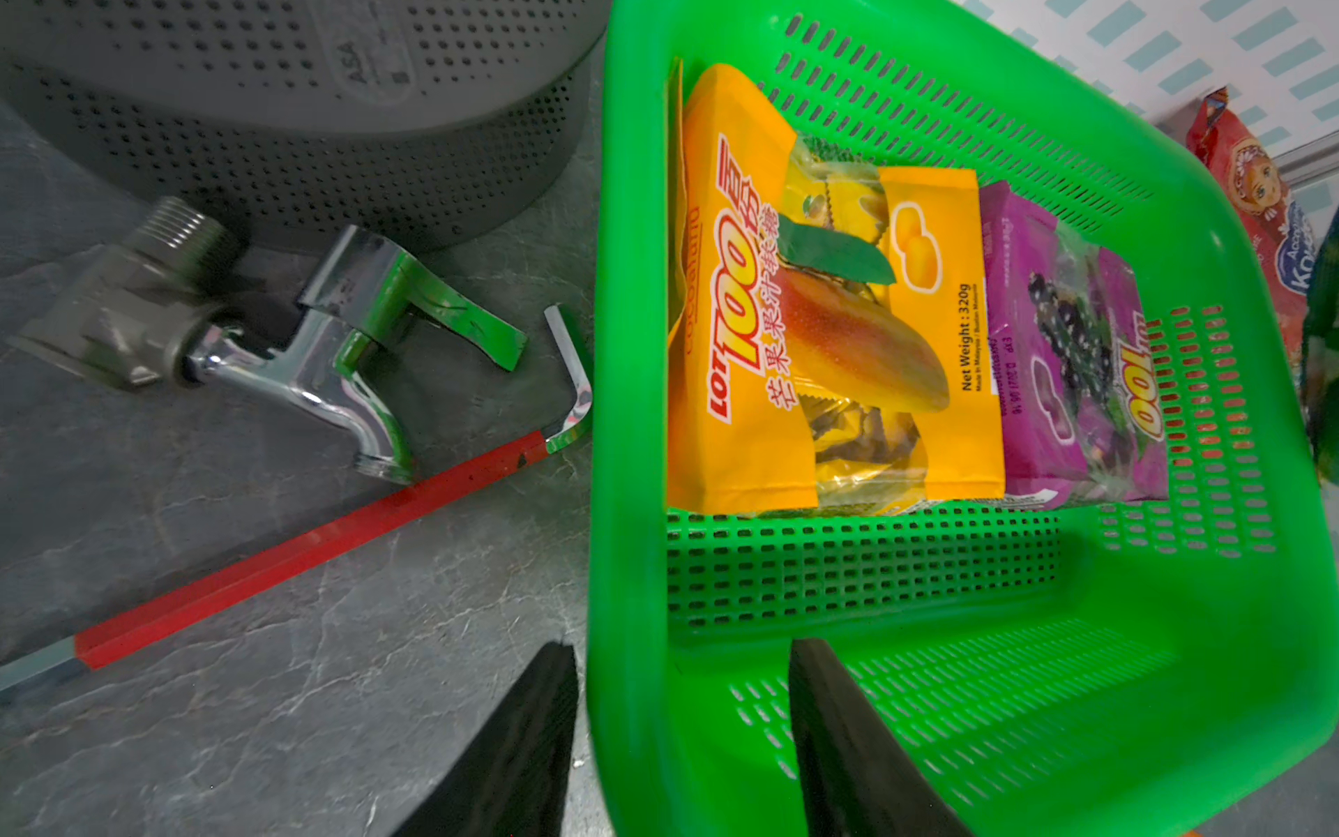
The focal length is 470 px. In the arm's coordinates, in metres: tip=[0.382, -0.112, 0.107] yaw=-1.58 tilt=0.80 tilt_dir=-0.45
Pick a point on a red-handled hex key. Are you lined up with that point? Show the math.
Red-handled hex key: pixel (312, 552)
Where the gripper would land if lowered straight down: (672, 669)
Error right in the picture: about -0.083 m
Error up in the picture: about 0.020 m
Picture right, in the arm's axes = (cos(yaw), sin(yaw)) = (cos(-1.58), sin(-1.58)) = (-0.009, -1.000)
Picture up, in the arm's axes = (-sin(yaw), cos(yaw)) = (1.000, -0.009)
Move = error right * picture right + error up * picture up = -0.083 * (-0.009, -1.000) + 0.020 * (1.000, -0.009) = (0.021, 0.083) m
Goal = tip + move = (0.382, -0.112) + (0.021, 0.083) = (0.403, -0.029) m
Distance to move = sqrt(0.021^2 + 0.083^2) = 0.086 m
Lined up (within 0.02 m)? 0.086 >= 0.02, so no
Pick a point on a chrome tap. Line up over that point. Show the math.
Chrome tap: pixel (320, 366)
Where the gripper would land if lowered straight down: (672, 669)
Error right in the picture: about -0.086 m
Error up in the picture: about 0.071 m
Picture right, in the arm's axes = (cos(yaw), sin(yaw)) = (cos(-1.58), sin(-1.58)) = (-0.009, -1.000)
Picture up, in the arm's axes = (-sin(yaw), cos(yaw)) = (1.000, -0.009)
Move = error right * picture right + error up * picture up = -0.086 * (-0.009, -1.000) + 0.071 * (1.000, -0.009) = (0.072, 0.085) m
Goal = tip + move = (0.382, -0.112) + (0.072, 0.085) = (0.454, -0.027) m
Distance to move = sqrt(0.072^2 + 0.085^2) = 0.111 m
Already lined up (within 0.02 m)? 0.111 >= 0.02, so no
